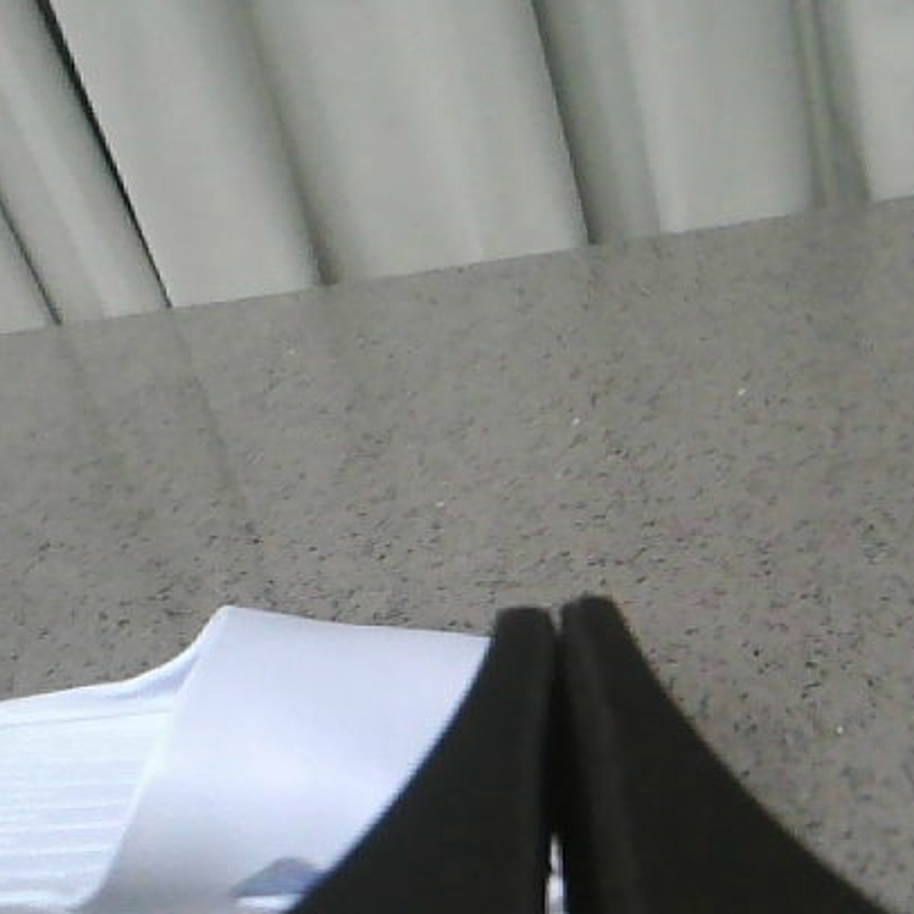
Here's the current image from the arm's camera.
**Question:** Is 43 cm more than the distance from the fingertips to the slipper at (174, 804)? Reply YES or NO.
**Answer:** YES

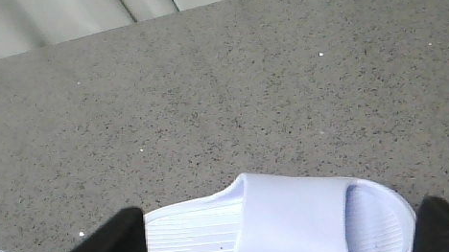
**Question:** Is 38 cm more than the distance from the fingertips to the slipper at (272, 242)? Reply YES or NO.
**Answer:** YES

